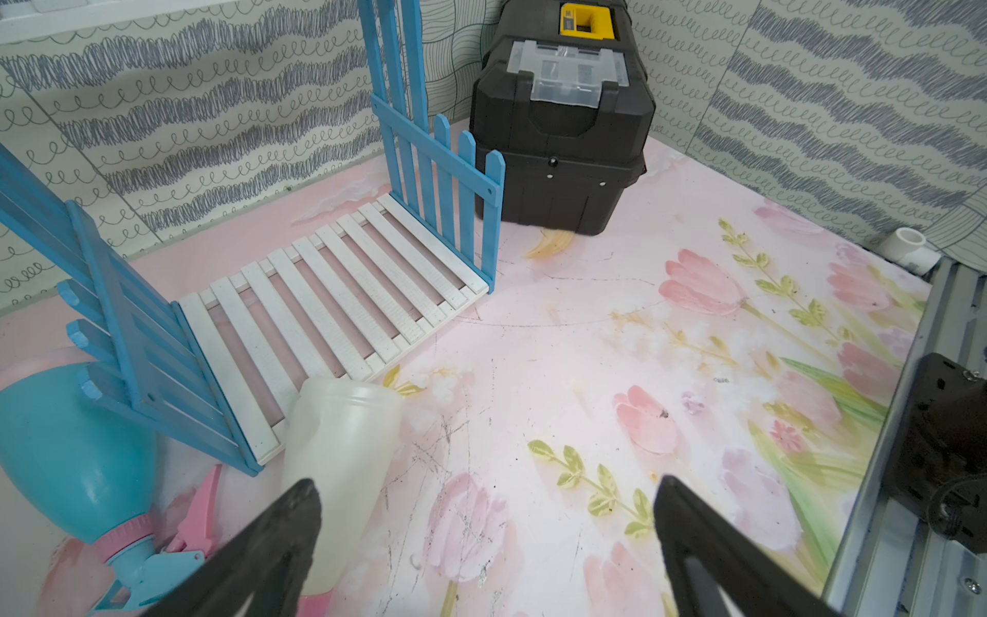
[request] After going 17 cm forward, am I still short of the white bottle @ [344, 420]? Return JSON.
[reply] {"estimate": false}
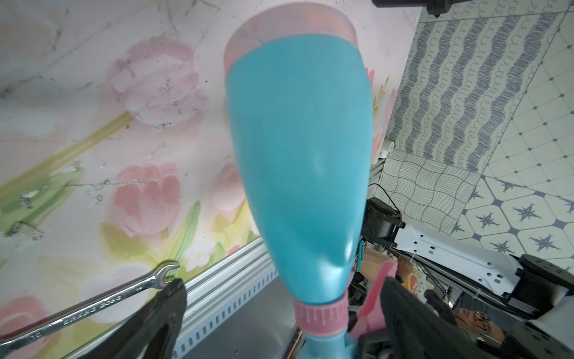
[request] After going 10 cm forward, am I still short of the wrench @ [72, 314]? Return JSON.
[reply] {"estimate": false}
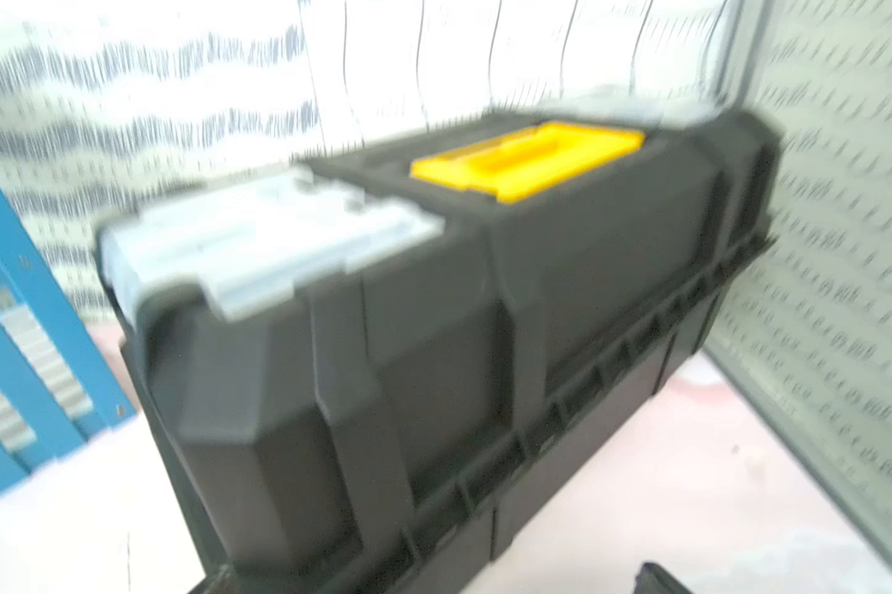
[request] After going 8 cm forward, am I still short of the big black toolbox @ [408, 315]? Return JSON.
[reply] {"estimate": false}
